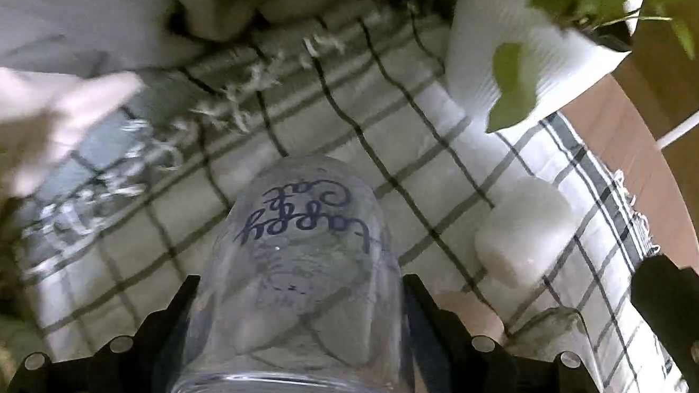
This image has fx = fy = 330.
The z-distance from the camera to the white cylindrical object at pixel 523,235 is 0.18 m.
